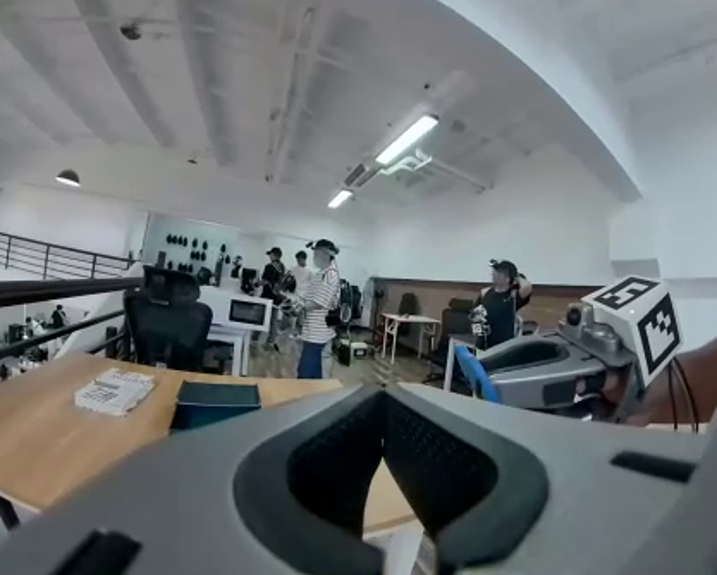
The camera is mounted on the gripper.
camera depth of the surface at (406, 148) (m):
2.95
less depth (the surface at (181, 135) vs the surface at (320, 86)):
surface at (320, 86)
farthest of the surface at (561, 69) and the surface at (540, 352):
surface at (561, 69)
